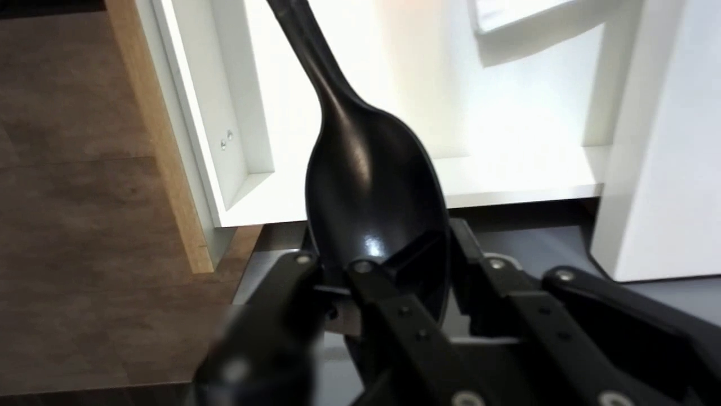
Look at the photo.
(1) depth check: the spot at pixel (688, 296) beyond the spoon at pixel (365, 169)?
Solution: yes
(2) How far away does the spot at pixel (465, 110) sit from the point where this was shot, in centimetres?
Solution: 40.1 centimetres
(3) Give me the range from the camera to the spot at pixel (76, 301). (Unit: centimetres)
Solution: 141.9 centimetres
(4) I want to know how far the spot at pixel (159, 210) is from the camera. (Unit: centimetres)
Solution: 125.7 centimetres
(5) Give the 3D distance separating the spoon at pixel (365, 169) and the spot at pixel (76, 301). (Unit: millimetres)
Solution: 1631 millimetres
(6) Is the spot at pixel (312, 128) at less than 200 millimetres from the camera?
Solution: no
